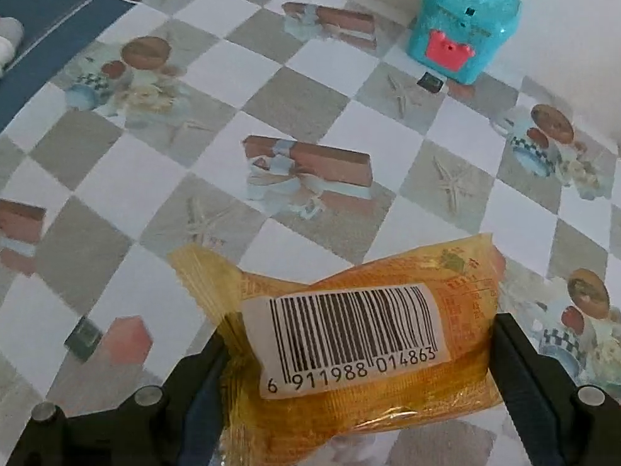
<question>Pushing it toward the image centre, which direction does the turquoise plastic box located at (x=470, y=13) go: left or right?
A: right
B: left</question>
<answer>B</answer>
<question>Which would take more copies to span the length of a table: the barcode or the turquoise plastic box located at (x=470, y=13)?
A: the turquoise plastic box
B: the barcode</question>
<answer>B</answer>
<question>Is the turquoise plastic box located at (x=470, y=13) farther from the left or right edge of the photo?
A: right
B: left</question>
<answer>B</answer>
